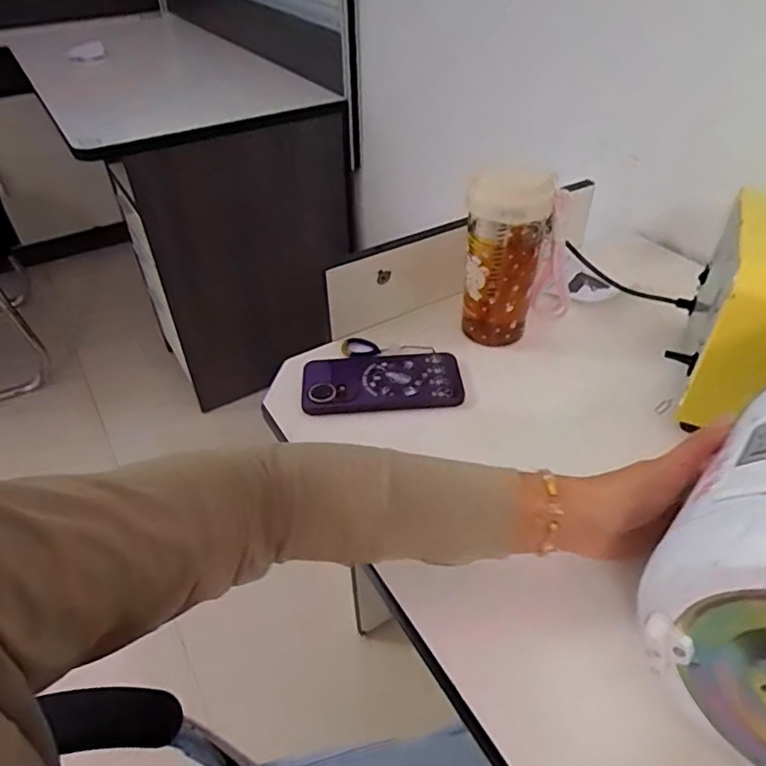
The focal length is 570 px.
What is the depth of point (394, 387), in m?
0.58
